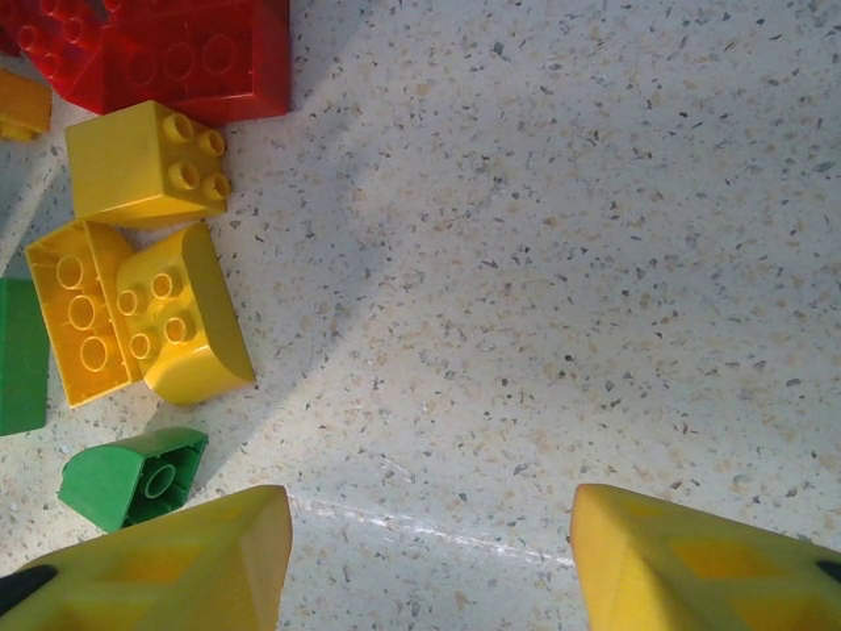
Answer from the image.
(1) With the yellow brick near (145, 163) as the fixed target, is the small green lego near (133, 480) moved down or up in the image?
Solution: Up
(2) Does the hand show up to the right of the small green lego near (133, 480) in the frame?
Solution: Yes
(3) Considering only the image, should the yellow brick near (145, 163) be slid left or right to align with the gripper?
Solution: Right
